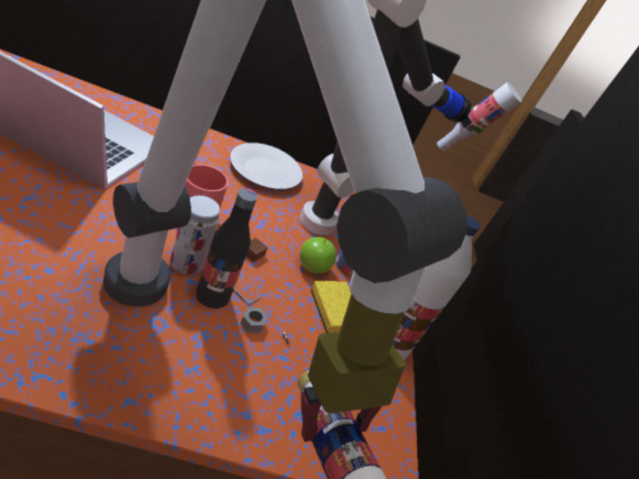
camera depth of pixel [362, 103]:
42 cm
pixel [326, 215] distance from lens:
113 cm
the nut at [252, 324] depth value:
88 cm
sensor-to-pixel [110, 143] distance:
111 cm
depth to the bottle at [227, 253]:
82 cm
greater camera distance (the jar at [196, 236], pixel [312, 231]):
pixel [312, 231]
